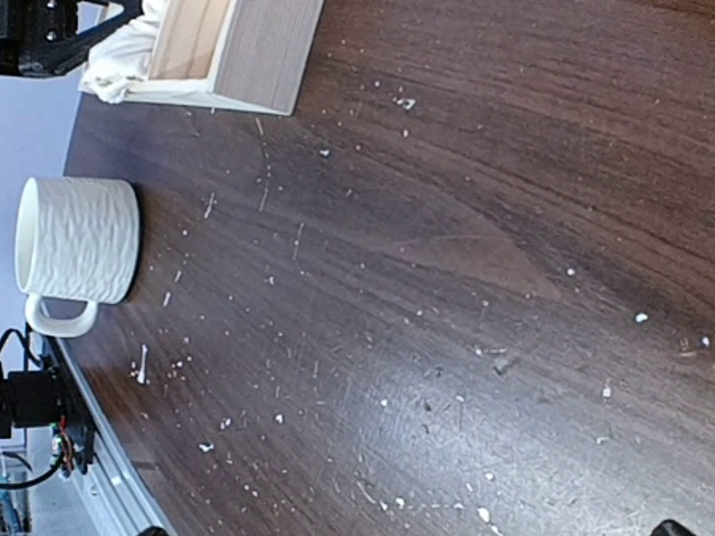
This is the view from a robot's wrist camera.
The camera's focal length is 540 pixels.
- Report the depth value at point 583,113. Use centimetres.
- Estimated at 16.3 cm.
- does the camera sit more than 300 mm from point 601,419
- no
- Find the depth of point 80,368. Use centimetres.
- The camera is 50.6 cm from point 80,368.
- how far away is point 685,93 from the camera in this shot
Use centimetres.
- I'd say 13.8 cm.
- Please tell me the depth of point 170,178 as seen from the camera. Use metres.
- Depth: 0.367 m.
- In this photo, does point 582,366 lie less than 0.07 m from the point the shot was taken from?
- no
